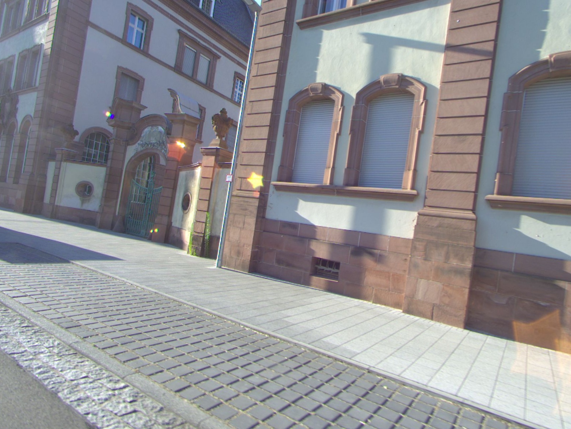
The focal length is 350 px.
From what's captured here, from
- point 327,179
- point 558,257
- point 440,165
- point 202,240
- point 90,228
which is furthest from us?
point 90,228

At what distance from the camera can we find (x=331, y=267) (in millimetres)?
8769

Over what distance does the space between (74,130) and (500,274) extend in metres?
20.4

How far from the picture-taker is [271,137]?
9920 millimetres

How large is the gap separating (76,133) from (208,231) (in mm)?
12327

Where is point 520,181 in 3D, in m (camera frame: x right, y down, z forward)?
(4.48, -0.60, 6.45)

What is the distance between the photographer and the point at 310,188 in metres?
8.92

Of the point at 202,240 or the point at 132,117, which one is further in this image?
the point at 132,117

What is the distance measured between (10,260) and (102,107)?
16.8 meters

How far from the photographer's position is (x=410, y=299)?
6937mm

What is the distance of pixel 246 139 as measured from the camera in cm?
1033

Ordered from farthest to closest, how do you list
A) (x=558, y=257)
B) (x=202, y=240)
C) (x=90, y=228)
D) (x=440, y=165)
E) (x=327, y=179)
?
(x=90, y=228), (x=202, y=240), (x=327, y=179), (x=440, y=165), (x=558, y=257)

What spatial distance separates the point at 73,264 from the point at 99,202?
1093 centimetres

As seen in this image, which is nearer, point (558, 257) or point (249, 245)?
point (558, 257)

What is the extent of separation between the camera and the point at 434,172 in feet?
23.3

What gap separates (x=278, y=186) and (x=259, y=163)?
917mm

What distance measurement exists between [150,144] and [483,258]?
1457cm

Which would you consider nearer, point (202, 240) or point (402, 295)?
point (402, 295)

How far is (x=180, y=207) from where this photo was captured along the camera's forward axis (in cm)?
1391

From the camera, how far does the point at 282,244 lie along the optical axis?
365 inches

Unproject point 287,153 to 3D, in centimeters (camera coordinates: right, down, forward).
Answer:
(5, -157, 958)

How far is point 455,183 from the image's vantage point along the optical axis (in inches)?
269

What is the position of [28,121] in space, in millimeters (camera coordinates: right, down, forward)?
(-14681, -5115, 21222)
